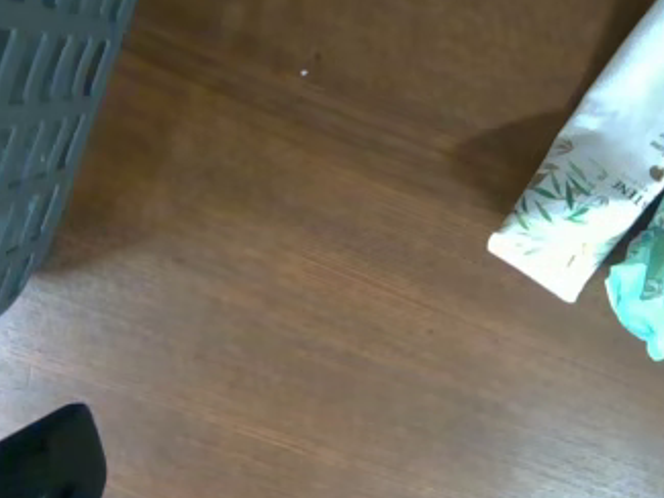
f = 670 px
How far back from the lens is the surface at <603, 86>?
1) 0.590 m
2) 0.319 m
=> 2) 0.319 m
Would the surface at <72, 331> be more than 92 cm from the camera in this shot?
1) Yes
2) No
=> 2) No
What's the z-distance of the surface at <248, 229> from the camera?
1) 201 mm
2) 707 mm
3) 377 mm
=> 3) 377 mm
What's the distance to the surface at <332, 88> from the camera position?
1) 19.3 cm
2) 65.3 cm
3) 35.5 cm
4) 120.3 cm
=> 3) 35.5 cm
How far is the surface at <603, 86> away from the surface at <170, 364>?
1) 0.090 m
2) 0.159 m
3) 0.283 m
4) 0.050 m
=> 3) 0.283 m
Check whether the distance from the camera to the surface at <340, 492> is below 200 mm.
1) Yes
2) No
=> 2) No
